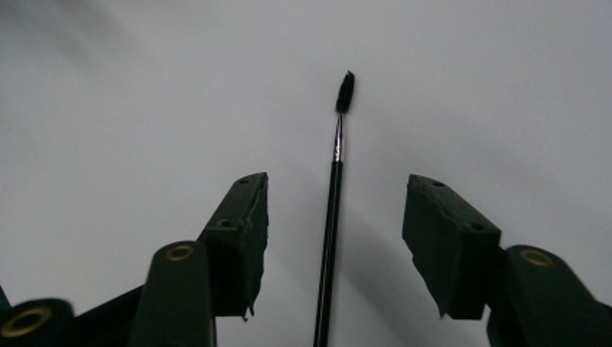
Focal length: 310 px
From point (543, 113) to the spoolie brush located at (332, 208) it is 0.11 metres.
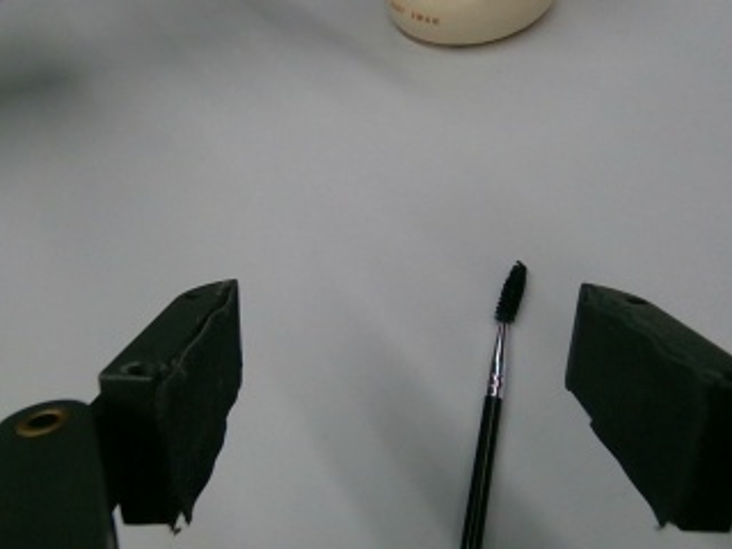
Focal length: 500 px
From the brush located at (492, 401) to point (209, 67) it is 0.27 metres.
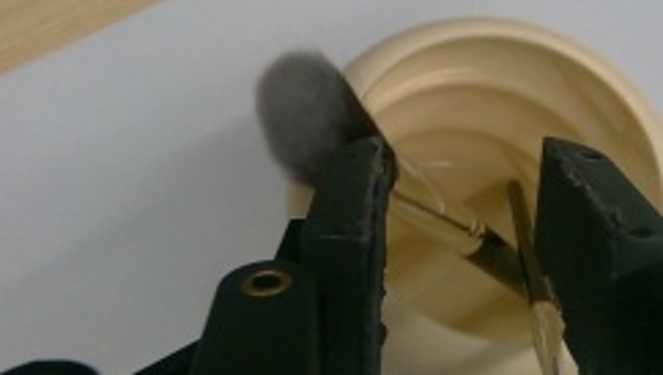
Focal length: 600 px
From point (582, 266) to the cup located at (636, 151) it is 0.08 metres.
